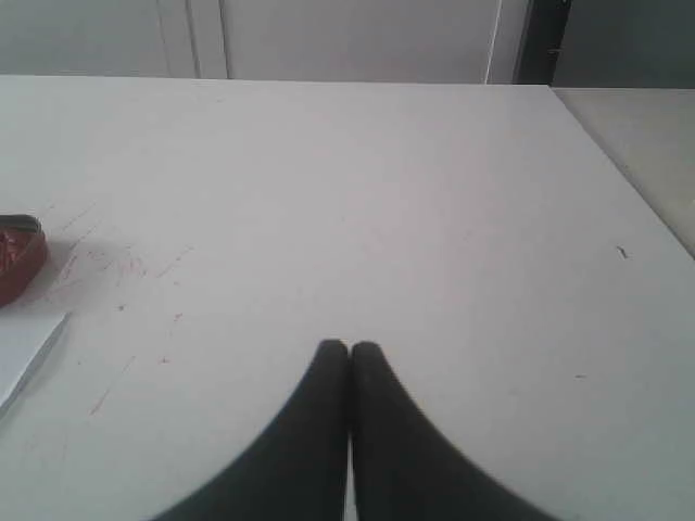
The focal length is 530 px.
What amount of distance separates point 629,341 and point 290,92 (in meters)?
0.469

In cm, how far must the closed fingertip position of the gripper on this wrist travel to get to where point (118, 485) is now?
19.6

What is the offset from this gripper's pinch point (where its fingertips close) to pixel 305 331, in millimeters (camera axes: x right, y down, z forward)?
(-27, 26, 220)

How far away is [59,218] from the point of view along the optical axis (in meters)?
0.437

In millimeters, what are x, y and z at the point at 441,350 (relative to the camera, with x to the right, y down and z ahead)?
(58, 69, 327)

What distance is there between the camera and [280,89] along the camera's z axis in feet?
2.180

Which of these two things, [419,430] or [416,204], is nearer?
[419,430]

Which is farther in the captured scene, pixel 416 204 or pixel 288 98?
pixel 288 98

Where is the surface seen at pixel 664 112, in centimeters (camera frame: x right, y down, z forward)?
(36.6, -14.3, 62.2)

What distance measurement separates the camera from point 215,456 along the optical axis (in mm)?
270

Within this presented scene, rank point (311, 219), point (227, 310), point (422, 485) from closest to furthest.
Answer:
point (422, 485) → point (227, 310) → point (311, 219)

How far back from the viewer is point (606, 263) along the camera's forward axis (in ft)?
1.289

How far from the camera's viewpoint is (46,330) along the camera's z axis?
0.343 m

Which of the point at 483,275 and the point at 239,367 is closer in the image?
the point at 239,367

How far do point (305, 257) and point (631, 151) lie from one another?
1.185 feet

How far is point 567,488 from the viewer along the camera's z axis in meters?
0.257

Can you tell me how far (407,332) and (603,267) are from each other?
160 mm

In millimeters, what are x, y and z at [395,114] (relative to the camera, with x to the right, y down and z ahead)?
(57, -139, 607)

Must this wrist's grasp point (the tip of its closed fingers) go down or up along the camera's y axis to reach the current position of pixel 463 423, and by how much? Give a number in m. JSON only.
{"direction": "down", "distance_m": 0.066}

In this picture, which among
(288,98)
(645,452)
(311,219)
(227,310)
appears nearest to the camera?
(645,452)

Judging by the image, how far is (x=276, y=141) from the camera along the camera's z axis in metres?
0.548

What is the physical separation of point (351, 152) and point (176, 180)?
168 millimetres

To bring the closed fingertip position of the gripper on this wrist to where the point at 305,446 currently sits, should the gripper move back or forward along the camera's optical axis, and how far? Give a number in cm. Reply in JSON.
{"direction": "back", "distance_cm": 4.7}

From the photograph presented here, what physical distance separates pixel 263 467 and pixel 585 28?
2.774ft

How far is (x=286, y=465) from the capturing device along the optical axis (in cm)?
6.8

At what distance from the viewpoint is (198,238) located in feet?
1.364

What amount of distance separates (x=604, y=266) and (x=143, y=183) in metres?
0.383
